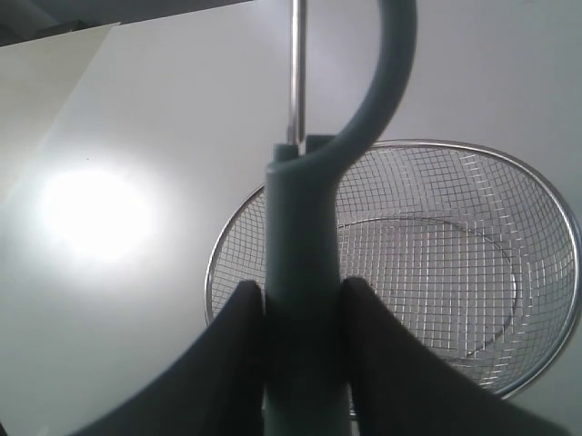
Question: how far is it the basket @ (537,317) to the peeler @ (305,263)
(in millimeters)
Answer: 282 mm

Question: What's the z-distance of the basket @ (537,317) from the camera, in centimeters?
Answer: 31.6 cm

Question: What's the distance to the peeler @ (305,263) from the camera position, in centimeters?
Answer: 10.2 cm

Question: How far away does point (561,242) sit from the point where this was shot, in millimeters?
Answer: 325 mm

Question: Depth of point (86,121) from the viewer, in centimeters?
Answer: 88.3 cm

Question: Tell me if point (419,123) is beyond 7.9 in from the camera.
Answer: Yep

